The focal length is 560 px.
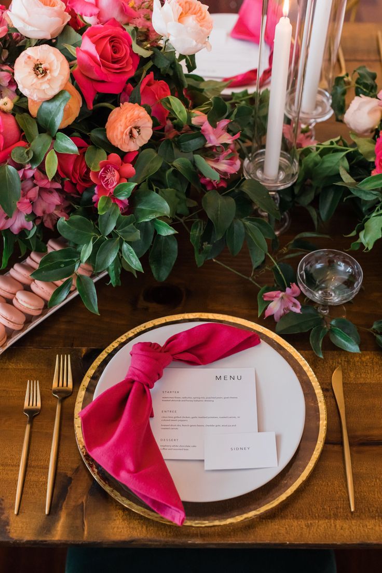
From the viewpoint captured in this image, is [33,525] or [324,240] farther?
[324,240]

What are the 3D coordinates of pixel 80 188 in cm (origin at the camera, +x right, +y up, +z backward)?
(-14, 12, -70)

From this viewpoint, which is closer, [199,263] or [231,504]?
[231,504]

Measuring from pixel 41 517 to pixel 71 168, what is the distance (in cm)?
39

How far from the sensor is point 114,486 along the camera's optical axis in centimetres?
60

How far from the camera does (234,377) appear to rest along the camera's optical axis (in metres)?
0.69

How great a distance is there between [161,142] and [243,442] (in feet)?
1.26

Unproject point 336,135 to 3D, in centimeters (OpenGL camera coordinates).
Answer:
(27, 28, -104)

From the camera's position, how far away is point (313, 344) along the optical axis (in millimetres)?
722

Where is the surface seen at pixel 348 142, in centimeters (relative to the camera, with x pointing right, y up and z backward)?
(29, 26, -102)

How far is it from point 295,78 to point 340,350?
1.29 feet

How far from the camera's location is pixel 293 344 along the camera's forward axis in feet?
2.48

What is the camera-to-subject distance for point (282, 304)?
0.75m

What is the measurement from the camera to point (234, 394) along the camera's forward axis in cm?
68

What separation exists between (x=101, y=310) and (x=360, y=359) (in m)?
0.36

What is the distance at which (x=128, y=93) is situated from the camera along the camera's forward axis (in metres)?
0.69

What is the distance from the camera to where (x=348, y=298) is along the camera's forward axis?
29.5 inches

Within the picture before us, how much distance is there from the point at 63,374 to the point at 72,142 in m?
0.29

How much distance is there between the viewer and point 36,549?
4.06 ft

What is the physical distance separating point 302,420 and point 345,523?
0.12 m

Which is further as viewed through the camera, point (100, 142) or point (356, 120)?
point (356, 120)
